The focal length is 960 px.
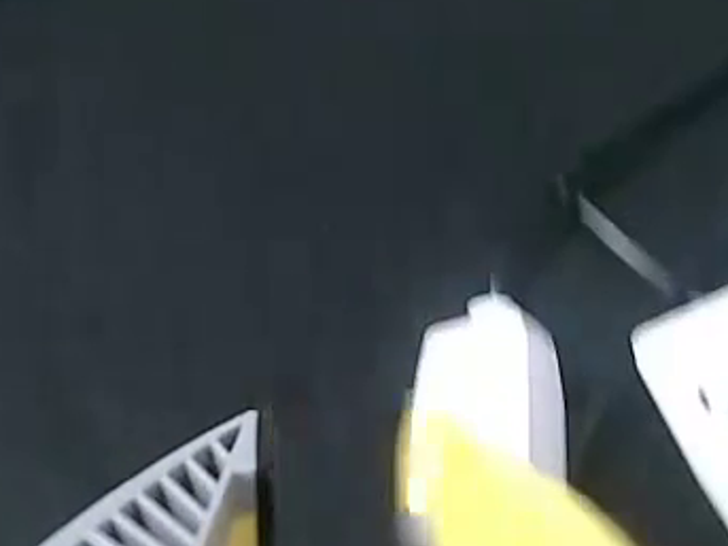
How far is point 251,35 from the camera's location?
0.295 metres

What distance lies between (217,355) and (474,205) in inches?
3.03

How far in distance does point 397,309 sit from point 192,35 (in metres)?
0.120

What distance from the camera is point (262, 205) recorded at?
265 millimetres

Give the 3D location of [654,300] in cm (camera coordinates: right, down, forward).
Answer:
(6.8, 0.6, 22.9)

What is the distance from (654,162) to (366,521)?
0.373 ft

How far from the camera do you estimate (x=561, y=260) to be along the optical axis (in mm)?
239

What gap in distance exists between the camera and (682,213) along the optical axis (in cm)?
23.8

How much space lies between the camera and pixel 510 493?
110 millimetres

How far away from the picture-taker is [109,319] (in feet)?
0.852

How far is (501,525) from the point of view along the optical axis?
0.106 metres

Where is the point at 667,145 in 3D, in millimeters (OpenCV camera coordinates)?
(76, -32, 247)

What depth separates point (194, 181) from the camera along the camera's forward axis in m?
0.274

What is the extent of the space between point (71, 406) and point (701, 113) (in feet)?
0.587

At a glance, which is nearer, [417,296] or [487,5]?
[417,296]

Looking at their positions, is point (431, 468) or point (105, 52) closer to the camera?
point (431, 468)

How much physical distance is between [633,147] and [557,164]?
0.063 ft

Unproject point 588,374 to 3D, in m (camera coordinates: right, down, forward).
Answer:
(0.052, 0.023, 0.225)

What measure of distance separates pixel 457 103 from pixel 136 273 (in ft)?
0.329

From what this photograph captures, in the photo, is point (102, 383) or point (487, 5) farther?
point (487, 5)

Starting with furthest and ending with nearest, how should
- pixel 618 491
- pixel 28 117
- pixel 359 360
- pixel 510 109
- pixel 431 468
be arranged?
pixel 28 117
pixel 510 109
pixel 359 360
pixel 618 491
pixel 431 468

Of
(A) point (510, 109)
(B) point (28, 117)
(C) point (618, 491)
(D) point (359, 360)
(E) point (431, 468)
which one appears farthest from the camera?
(B) point (28, 117)

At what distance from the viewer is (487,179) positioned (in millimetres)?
253
